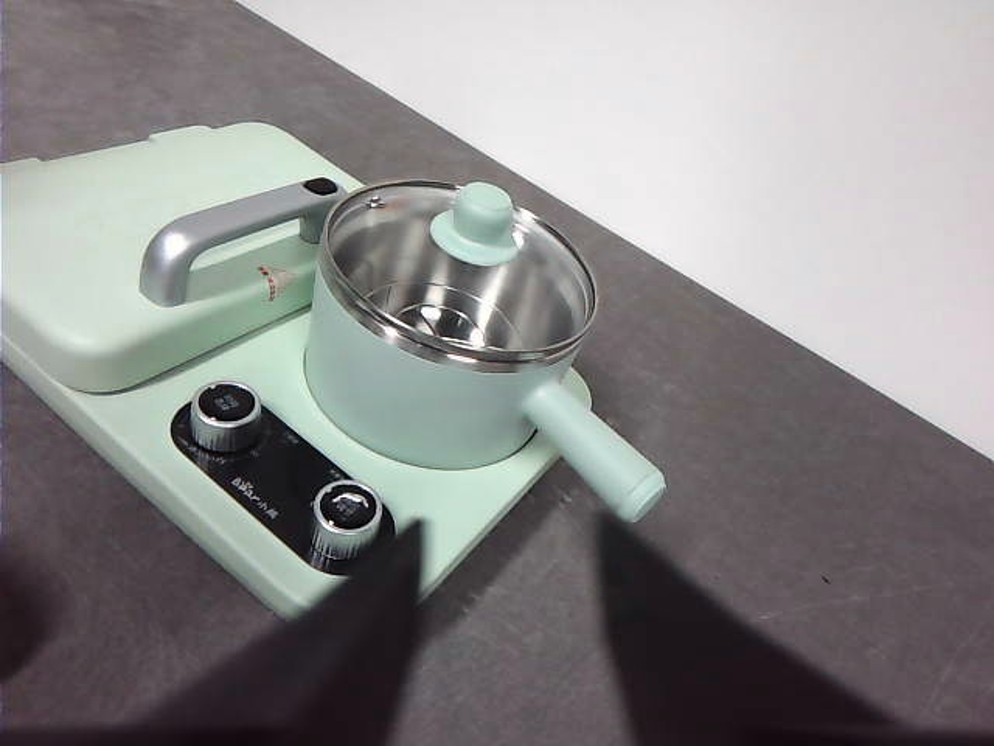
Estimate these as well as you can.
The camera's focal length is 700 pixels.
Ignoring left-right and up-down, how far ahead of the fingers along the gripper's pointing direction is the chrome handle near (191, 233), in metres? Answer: 0.261 metres.
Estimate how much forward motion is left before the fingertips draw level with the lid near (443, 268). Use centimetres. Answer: Roughly 28.2 centimetres ahead of the tips.
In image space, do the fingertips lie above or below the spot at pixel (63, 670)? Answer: The fingertips appear above the spot at pixel (63, 670) in the camera image.
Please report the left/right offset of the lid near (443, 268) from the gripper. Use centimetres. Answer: Around 3.7 centimetres to the left.
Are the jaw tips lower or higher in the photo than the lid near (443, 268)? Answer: In the photo, the jaw tips appear lower than the lid near (443, 268).
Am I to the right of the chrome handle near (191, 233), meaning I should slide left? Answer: Yes.
